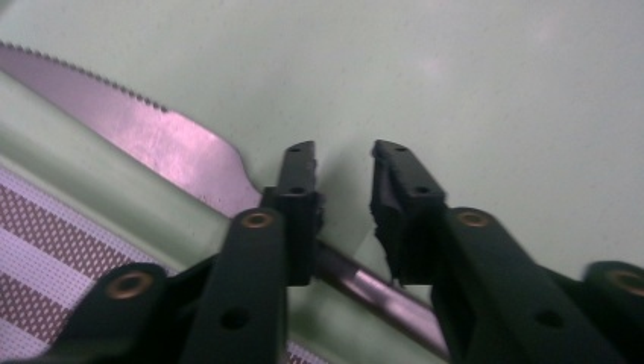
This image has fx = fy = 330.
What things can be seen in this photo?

There is a metal knife on a pale green surface with a raised rim, some patterned woven material, and the black gripper fingers.

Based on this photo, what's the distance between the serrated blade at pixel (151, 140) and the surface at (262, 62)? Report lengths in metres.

0.049 meters

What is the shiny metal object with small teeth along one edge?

It is a knife, like a table knife.

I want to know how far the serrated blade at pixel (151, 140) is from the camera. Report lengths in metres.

0.115 meters

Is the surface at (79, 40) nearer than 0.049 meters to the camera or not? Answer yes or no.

no

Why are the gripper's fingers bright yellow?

The gripper's fingers aren't yellow; they are black.

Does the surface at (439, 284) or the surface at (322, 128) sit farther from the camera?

the surface at (322, 128)

